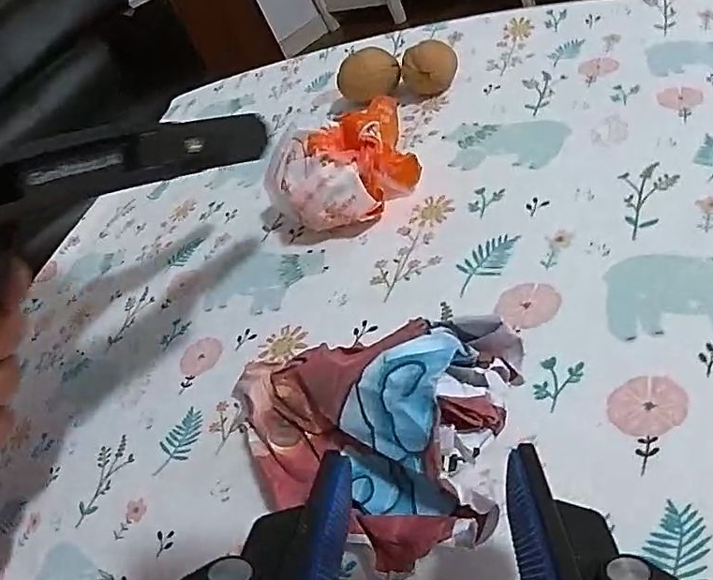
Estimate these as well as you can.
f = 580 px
Along the camera's viewing axis, the point at 22,65 is 1.26 m out.
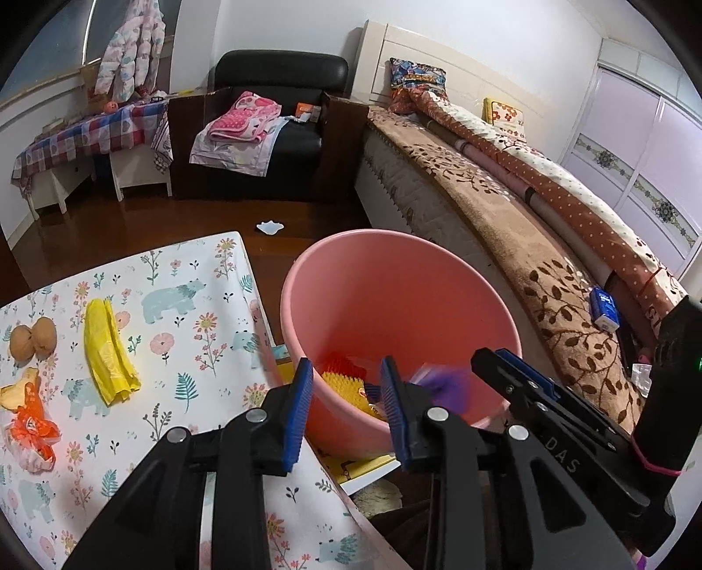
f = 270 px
Along the camera's viewing axis, the point at 187,124 is 0.85 m out.
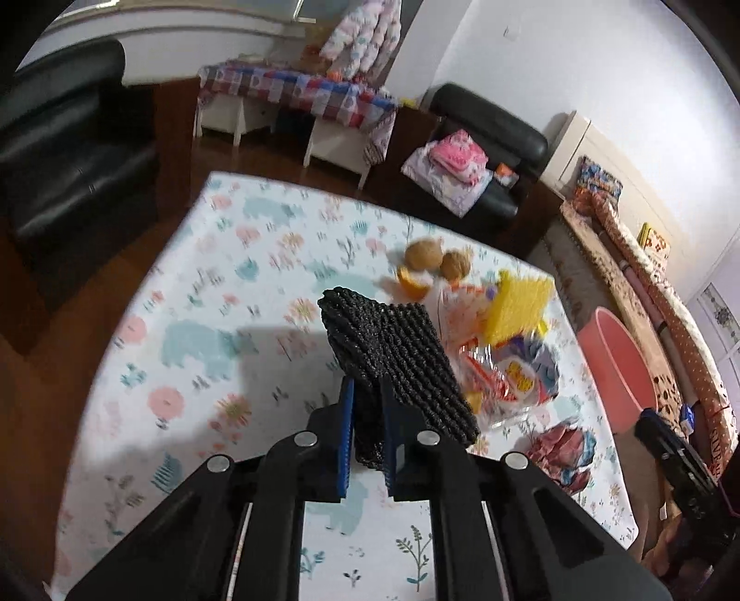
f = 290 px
Along the camera's viewing axis, the point at 473,251 is 0.36 m out.
